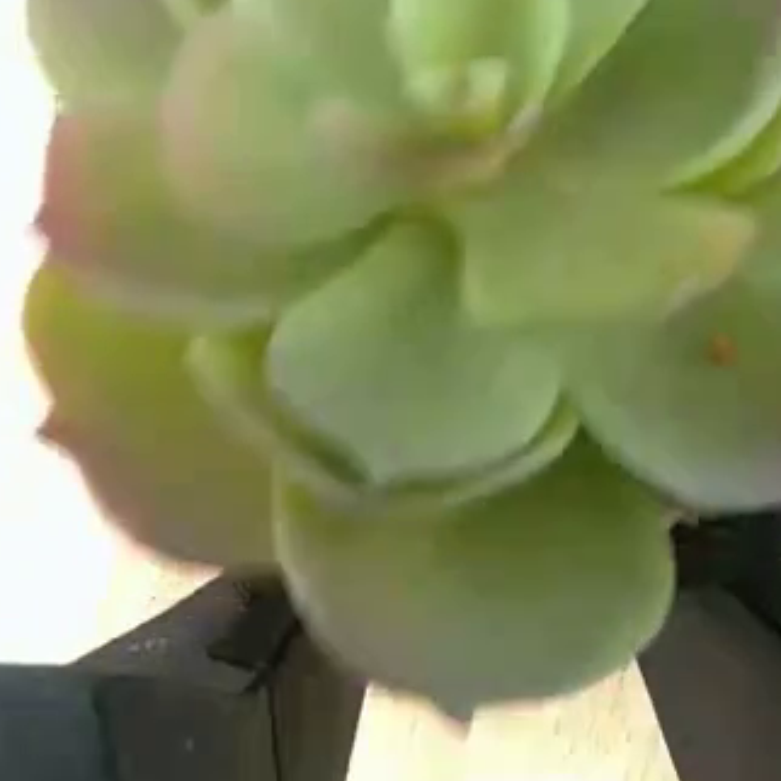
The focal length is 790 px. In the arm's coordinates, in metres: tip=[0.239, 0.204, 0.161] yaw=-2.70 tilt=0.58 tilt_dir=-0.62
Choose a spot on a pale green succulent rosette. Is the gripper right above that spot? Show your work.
Pale green succulent rosette: at (471, 311)
Spot straight below the gripper: (616, 508)
Offset right in the picture: about 0.009 m (measured in the arm's xy plane; from this camera angle, the point appears left of the landing spot)
Offset up in the picture: about 0.018 m
Picture right, in the arm's axes = (cos(yaw), sin(yaw)) = (cos(-2.70), sin(-2.70)) = (-0.904, -0.427)
Picture up, in the arm's axes = (-sin(yaw), cos(yaw)) = (0.427, -0.904)
Move = offset right * picture right + offset up * picture up = 0.009 * (-0.904, -0.427) + 0.018 * (0.427, -0.904) = (0.000, -0.020) m
New position = tip + move = (0.239, 0.204) + (0.000, -0.020) = (0.239, 0.184) m
Length of the move = sqrt(0.000^2 + (-0.020)^2) = 0.02000 m
Lined up (within 0.02 m)? 0.02000 >= 0.02, so no
